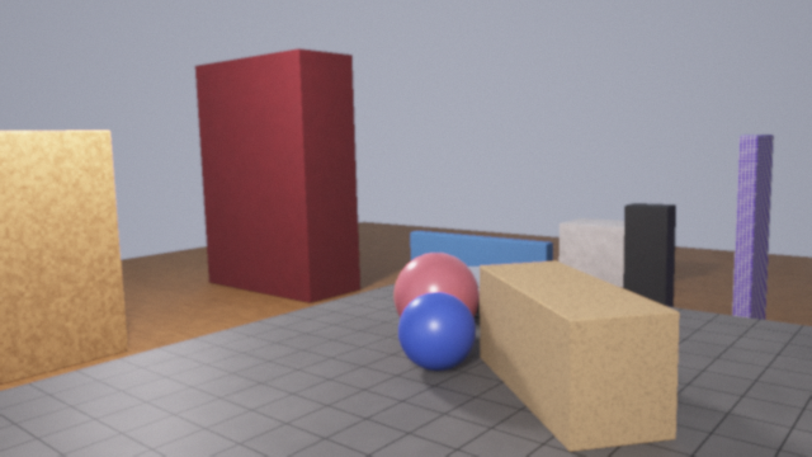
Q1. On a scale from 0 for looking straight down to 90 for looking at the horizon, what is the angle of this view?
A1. 83 degrees

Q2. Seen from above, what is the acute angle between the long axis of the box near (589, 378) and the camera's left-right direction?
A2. 79 degrees

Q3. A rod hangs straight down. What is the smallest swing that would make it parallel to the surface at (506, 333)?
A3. 0 degrees

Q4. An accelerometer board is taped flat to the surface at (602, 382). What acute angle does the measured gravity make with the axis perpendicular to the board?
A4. 90 degrees

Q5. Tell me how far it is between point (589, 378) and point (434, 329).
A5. 132 mm

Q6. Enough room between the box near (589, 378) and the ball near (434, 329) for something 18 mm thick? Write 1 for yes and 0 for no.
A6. 0

